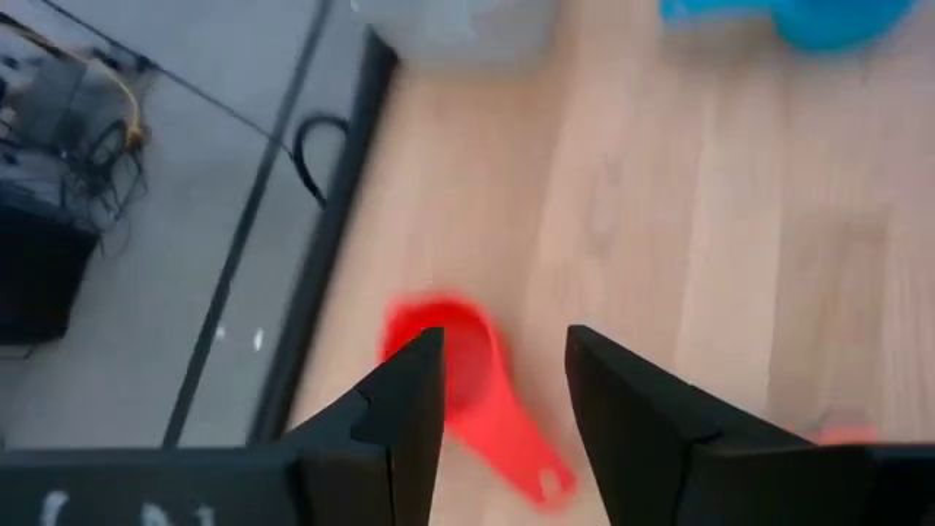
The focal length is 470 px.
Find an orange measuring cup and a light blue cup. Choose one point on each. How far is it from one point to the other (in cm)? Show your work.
Orange measuring cup: at (488, 421), depth ≈ 26.6 cm
Light blue cup: at (820, 24), depth ≈ 26.8 cm
Difference across the image ≈ 29.6 cm
Depth difference = 26.8 - 26.6 = 0.2 cm
Distance = √(difference across the image² + depth difference²) = √(29.6² + 0.2²) = 29.6 cm
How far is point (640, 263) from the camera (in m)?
0.29
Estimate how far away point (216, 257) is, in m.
1.64
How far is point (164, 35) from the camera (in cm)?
231.1
